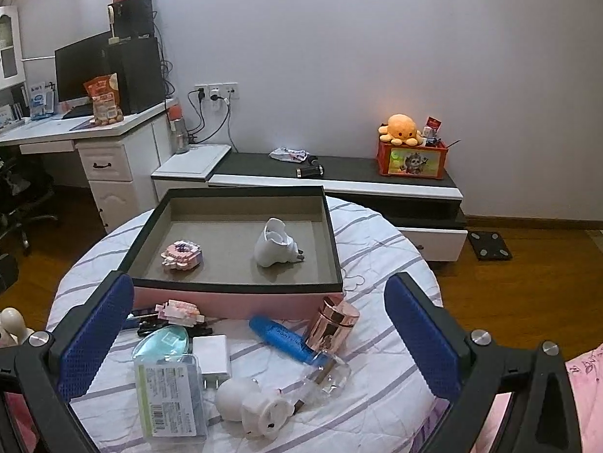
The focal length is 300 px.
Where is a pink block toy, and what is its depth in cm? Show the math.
Pixel: (181, 255)
Edge pixels: (160, 256), (202, 256)
Size in pixels = 202 - 160 = 42 px
Physical size ≈ 6.2 cm
Depth = focal length * physical size / size in pixels = 300 * 6.2 / 42 = 44.3 cm
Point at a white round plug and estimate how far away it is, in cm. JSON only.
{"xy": [253, 401], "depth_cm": 20.8}
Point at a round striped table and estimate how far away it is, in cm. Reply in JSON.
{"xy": [385, 382], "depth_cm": 24.3}
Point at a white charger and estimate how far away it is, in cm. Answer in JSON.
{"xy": [211, 355], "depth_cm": 27.9}
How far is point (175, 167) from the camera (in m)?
1.47
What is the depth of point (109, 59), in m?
1.22
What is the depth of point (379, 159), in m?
1.40
